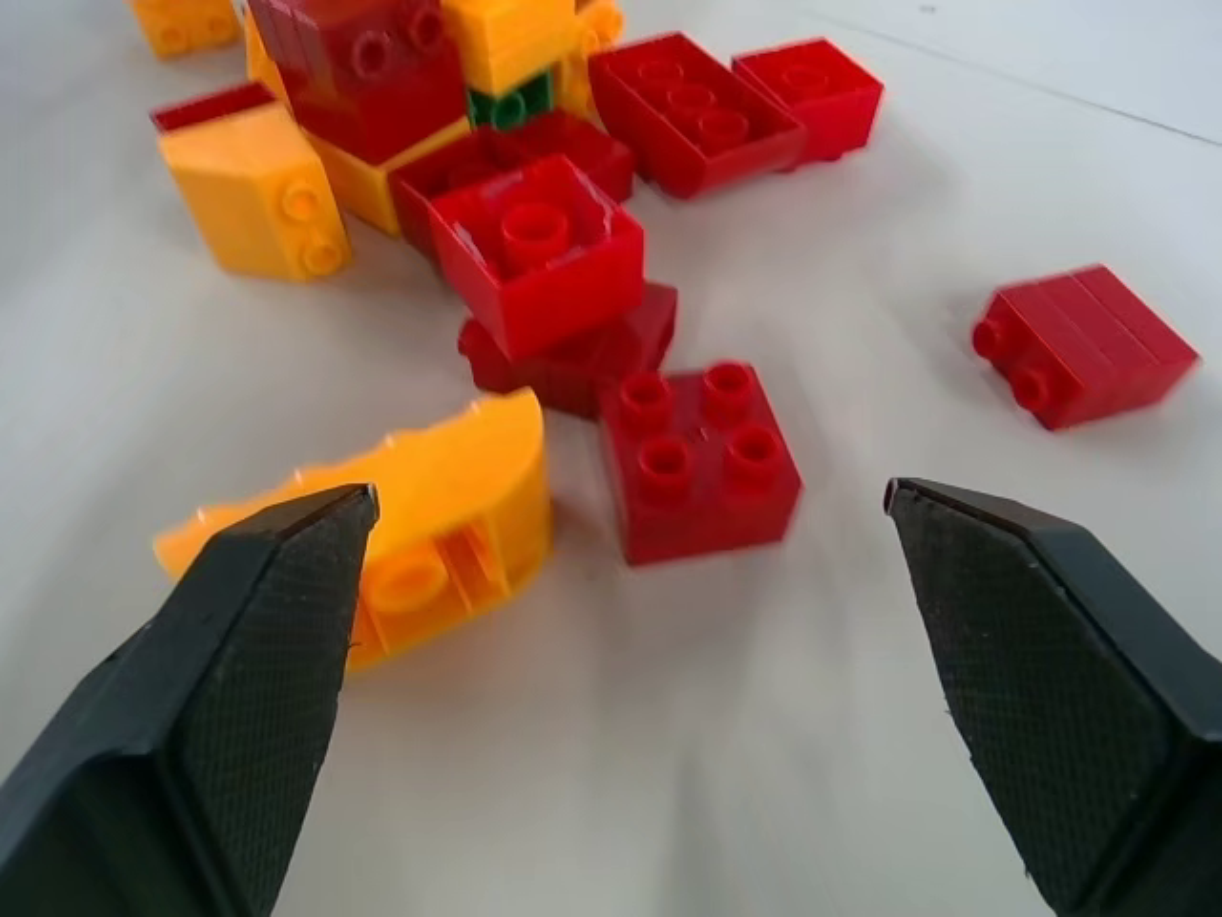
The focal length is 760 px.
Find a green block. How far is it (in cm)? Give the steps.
Pixel: (510, 109)
Edge pixels: (471, 114), (552, 93)
Span in pixels = sqrt((552 - 471)**2 + (114 - 93)**2) = 84 px
Real span ~ 2.2 cm
Depth = focal length * real span / span in pixels = 760 * 2.2 / 84 = 19.9 cm
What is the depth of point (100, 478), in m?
0.16
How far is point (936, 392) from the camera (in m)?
0.17
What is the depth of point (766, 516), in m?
0.14
